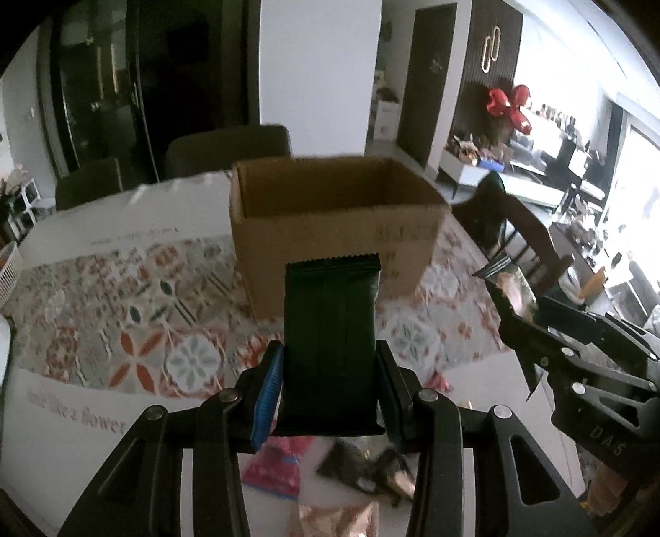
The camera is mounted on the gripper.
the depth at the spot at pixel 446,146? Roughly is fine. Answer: 2.1 m
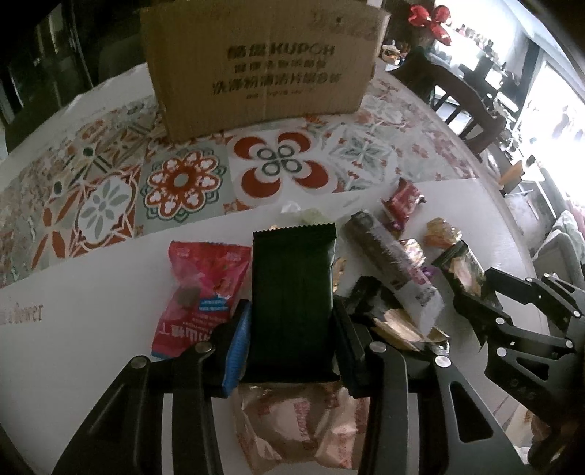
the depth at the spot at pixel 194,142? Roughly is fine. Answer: 0.2 m
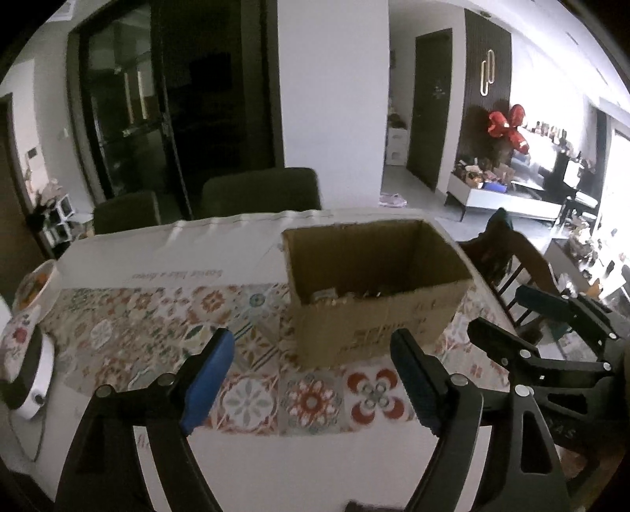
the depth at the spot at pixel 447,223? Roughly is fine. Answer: 2.0 m
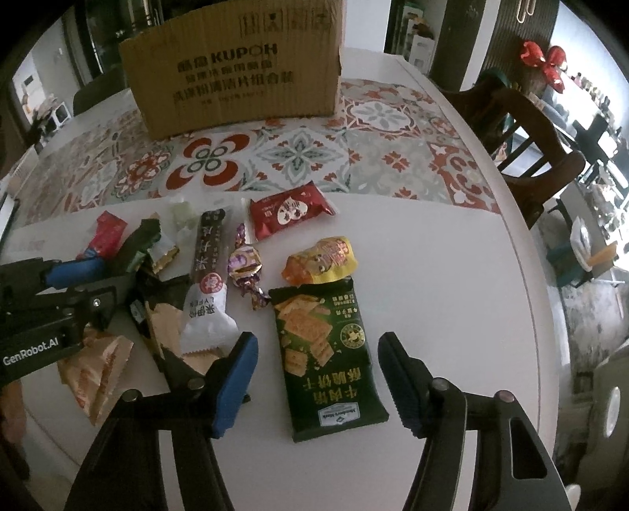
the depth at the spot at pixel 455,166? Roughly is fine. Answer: 0.2 m
